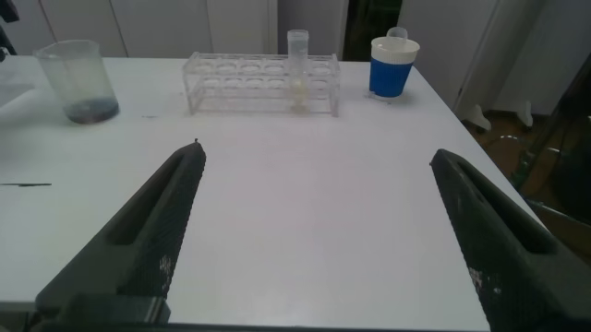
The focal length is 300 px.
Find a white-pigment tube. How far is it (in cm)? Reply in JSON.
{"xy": [297, 69], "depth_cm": 46.4}
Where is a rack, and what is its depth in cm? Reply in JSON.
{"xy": [259, 83], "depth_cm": 48.2}
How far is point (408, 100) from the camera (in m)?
0.527
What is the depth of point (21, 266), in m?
0.273
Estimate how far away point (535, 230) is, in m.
0.082
